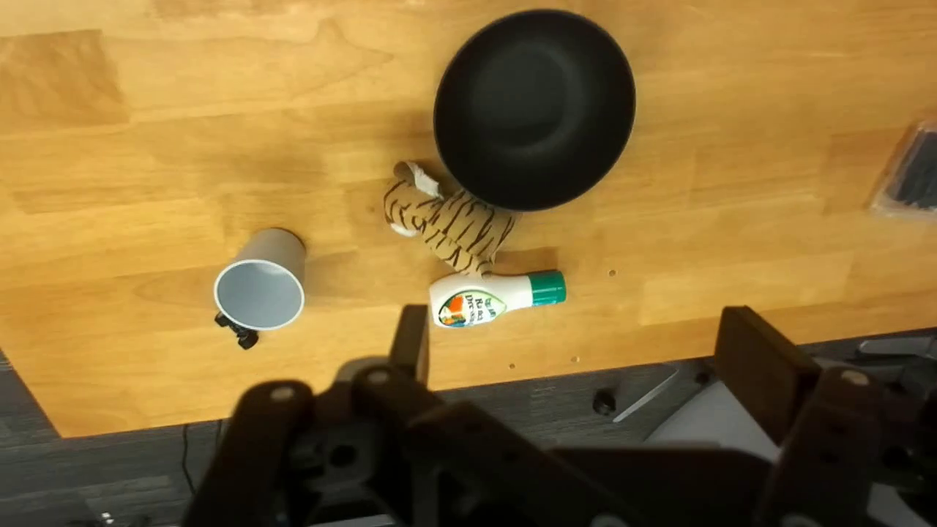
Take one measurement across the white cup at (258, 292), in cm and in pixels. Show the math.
Physical span: about 9.6 cm
Edge pixels: (258, 330), (260, 231)
Apparent span = sqrt((260 - 258)^2 + (330 - 231)^2) = 99 px
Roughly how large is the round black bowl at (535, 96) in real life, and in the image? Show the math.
Physical span: about 17.0 cm
Edge pixels: (461, 183), (609, 35)
Apparent span = sqrt((609 - 461)^2 + (183 - 35)^2) = 209 px
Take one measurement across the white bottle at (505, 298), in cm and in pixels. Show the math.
Physical span: about 14.5 cm
Edge pixels: (431, 301), (565, 296)
Apparent span = sqrt((565 - 431)^2 + (301 - 296)^2) = 134 px
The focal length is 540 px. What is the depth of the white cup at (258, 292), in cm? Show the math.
Distance = focal length * physical span / apparent span = 540 * 9.6 / 99 = 52.4 cm
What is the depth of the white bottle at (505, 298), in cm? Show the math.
Distance = focal length * physical span / apparent span = 540 * 14.5 / 134 = 58.4 cm
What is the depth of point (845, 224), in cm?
62.3
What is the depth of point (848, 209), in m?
0.61
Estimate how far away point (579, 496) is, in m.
0.07
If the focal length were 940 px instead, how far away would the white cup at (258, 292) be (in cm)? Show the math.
Distance = focal length * physical span / apparent span = 940 * 9.6 / 99 = 91.2 cm
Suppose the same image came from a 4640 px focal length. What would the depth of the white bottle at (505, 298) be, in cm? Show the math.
Distance = focal length * physical span / apparent span = 4640 * 14.5 / 134 = 502.1 cm
